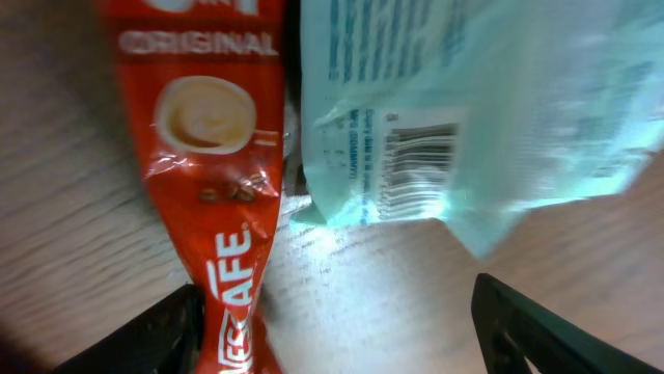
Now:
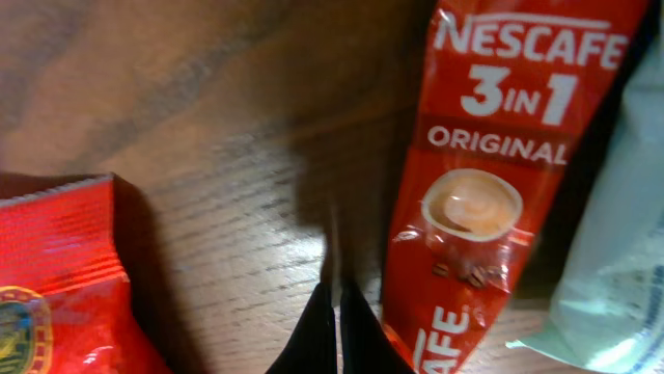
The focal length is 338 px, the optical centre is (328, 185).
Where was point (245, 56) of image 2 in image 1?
out of view
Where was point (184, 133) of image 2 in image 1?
out of view
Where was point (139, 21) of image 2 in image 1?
out of view
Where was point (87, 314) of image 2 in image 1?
out of view
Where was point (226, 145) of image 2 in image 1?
out of view
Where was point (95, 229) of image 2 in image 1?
out of view
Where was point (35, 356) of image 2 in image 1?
out of view
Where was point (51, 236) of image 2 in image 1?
out of view
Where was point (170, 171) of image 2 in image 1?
out of view
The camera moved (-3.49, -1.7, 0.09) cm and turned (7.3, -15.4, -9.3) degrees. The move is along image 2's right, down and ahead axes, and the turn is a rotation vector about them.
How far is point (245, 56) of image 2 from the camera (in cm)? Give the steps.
Same point in image 1: out of view, so can't triangulate
Depth by eye ≈ 7.1 cm
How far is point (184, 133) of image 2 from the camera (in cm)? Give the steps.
Same point in image 1: out of view, so can't triangulate
Depth by eye ≈ 8.1 cm
